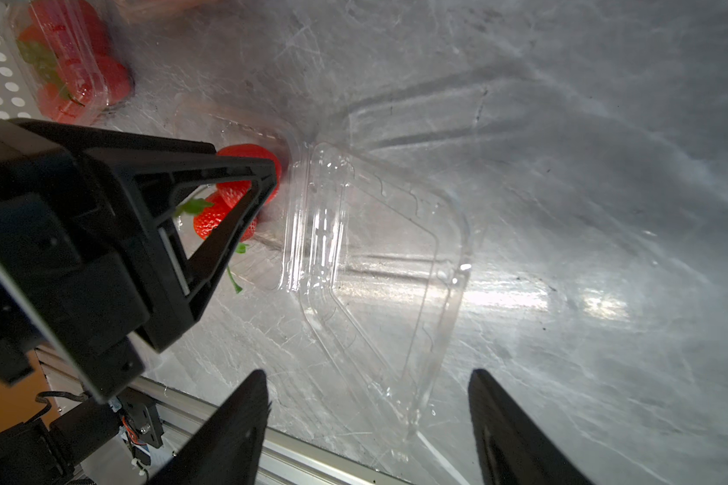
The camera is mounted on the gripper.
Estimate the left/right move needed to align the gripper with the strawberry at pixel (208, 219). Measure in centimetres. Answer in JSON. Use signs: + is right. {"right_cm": -10.7}
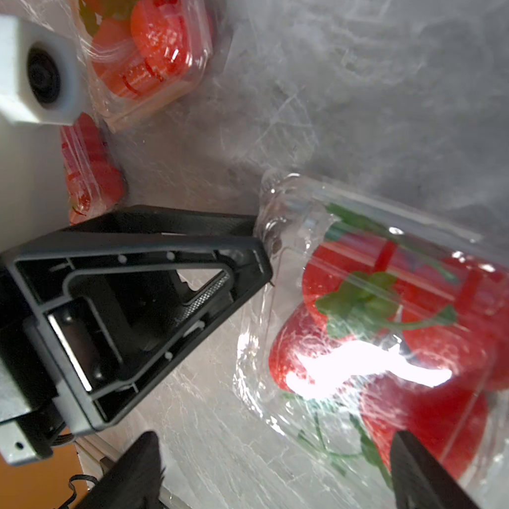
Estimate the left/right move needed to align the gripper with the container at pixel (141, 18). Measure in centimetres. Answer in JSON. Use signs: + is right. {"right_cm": -6.4}
